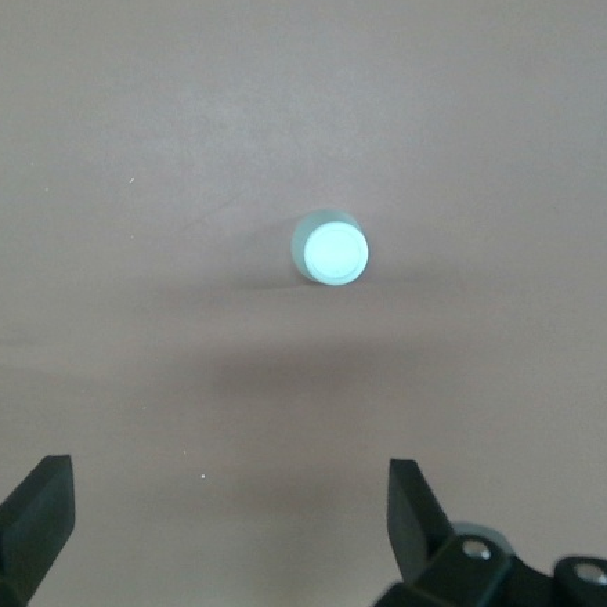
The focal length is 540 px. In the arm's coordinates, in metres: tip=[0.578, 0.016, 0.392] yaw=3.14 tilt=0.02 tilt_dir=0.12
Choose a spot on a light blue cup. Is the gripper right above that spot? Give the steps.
Light blue cup: at (328, 246)
Where the gripper would land: (263, 289)
Offset right in the picture ≈ 0.059 m
Offset up in the picture ≈ 0.049 m
Picture right, in the arm's axes = (cos(yaw), sin(yaw)) = (cos(3.14), sin(3.14)) = (-1.000, 0.002)
Picture up, in the arm's axes = (-sin(yaw), cos(yaw)) = (-0.002, -1.000)
Move = offset right × picture right + offset up × picture up = 0.059 × (-1.000, 0.002) + 0.049 × (-0.002, -1.000) = (-0.059, -0.049) m
New position = tip + move = (0.578, 0.016) + (-0.059, -0.049) = (0.519, -0.033) m
Length of the move = √((-0.059)² + (-0.049)²) = 0.077 m
Lined up (within 0.02 m)? 0.077 ≥ 0.02, so no
